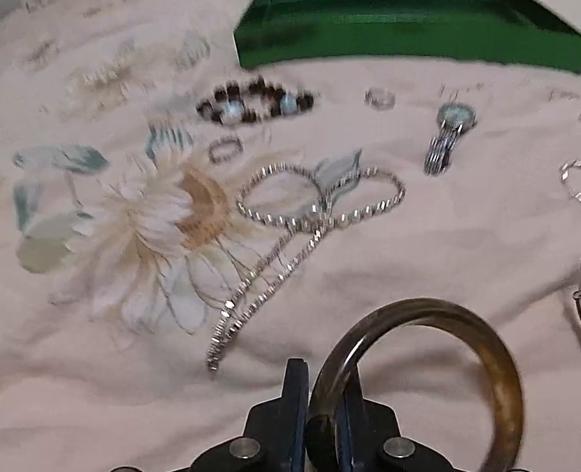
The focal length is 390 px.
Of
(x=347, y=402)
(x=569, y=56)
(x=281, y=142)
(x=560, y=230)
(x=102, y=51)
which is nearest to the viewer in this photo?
(x=347, y=402)

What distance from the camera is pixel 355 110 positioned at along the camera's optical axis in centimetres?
23.5

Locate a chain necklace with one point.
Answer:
[312, 209]

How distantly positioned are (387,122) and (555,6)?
0.43m

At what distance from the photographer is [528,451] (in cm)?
10.2

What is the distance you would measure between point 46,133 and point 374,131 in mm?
265

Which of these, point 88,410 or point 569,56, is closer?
point 88,410

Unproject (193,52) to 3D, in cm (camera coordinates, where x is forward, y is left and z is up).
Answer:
(33.1, 9.2, 17.2)

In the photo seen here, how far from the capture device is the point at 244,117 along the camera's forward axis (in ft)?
0.80

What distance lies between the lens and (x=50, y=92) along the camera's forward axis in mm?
350

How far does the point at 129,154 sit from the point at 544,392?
0.25 metres

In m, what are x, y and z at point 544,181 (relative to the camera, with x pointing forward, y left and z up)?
(0.181, -0.137, 0.033)

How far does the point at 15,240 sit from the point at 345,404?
0.21 metres

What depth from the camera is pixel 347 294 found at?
15.1 centimetres

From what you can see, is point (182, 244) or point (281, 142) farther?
point (281, 142)

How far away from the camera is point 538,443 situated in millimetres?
103

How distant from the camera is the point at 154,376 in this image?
0.14m

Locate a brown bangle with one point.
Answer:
(501,395)

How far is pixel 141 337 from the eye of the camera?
0.15 metres
